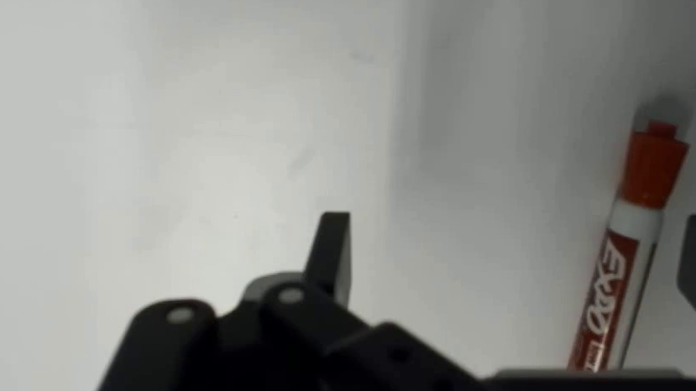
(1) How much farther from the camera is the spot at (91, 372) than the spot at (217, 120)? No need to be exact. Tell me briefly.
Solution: By about 3cm.
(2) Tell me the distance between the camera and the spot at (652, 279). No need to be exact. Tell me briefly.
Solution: 22cm, roughly.
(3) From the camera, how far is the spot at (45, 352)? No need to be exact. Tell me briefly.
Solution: 26cm from the camera.
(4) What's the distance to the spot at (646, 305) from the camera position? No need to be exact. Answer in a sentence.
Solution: I'd estimate 22cm.
